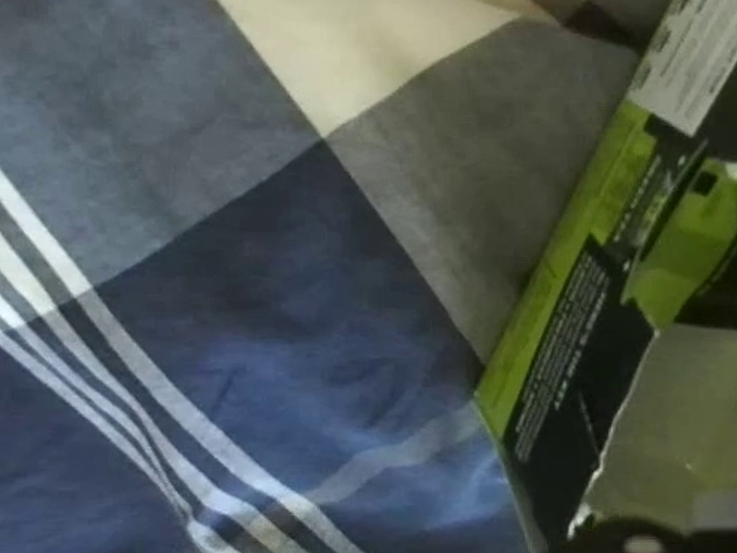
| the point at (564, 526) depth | 21 cm. |
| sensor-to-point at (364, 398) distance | 28 cm. |
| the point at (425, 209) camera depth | 26 cm. |
